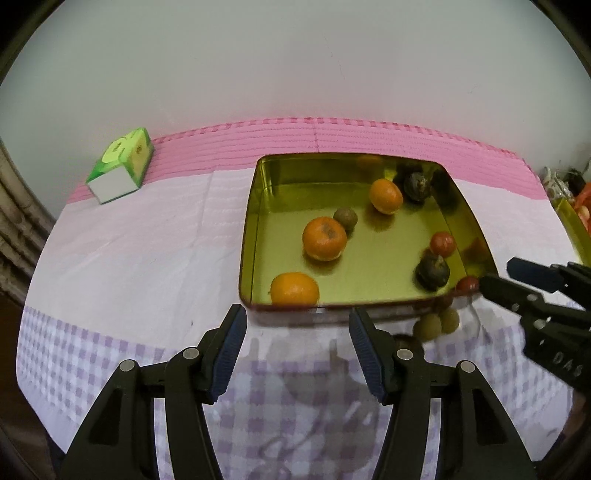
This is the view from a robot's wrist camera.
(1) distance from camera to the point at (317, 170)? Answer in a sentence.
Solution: Looking through the camera, the point at (317, 170) is about 26.2 centimetres away.
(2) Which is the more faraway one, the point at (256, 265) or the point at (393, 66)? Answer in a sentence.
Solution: Of the point at (256, 265) and the point at (393, 66), the one sitting further away is the point at (393, 66).
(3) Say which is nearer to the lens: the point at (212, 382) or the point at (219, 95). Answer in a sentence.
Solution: Comparing the point at (212, 382) with the point at (219, 95), the nearer to the camera is the point at (212, 382).
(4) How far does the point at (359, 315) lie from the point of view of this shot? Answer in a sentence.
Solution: The camera is separated from the point at (359, 315) by 10.4 centimetres.
